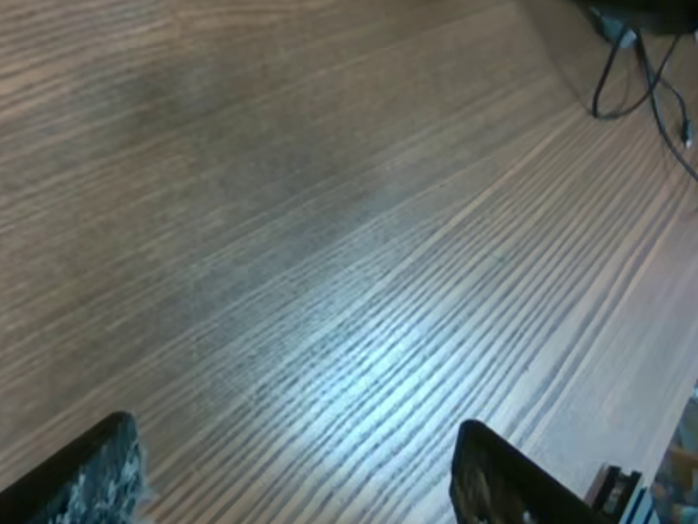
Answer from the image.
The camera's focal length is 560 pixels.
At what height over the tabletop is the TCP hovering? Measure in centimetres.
about 10.1 centimeters
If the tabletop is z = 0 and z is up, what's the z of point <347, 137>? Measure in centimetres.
about 0.0 centimeters
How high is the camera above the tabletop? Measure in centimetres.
about 17.9 centimeters
